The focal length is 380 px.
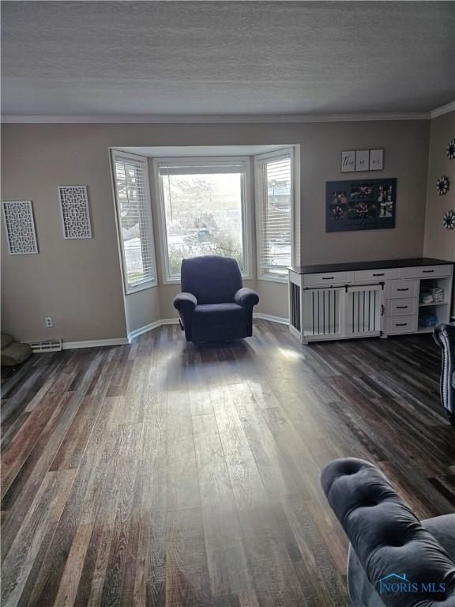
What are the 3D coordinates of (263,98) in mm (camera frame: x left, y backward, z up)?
(-362, -3818, 2063)

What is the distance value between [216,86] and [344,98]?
143 centimetres

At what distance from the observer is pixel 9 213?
4.39 m

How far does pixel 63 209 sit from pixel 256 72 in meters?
2.71

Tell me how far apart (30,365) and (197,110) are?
3.41m

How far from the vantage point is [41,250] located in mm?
4531

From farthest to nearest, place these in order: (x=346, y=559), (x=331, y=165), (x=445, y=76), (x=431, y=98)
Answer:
(x=331, y=165)
(x=431, y=98)
(x=445, y=76)
(x=346, y=559)

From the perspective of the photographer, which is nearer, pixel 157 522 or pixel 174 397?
pixel 157 522

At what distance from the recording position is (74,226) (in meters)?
4.54

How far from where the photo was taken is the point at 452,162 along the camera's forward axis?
446 cm

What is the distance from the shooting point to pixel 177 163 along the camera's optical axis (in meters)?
5.32

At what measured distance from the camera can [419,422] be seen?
2793 millimetres

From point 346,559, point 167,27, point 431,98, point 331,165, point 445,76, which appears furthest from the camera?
point 331,165

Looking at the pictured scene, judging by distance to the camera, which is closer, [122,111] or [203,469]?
[203,469]

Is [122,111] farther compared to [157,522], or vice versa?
[122,111]

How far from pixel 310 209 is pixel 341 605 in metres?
4.17

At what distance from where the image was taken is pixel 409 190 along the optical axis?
495cm

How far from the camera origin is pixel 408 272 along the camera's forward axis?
446 centimetres

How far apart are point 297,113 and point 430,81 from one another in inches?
59.2

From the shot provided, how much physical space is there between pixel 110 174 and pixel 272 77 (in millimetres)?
2265

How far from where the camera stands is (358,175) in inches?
191

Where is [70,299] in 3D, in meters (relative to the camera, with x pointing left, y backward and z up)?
(1.94, -4.70, 0.05)

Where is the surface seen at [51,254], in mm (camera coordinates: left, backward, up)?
(2113, -4562, 584)
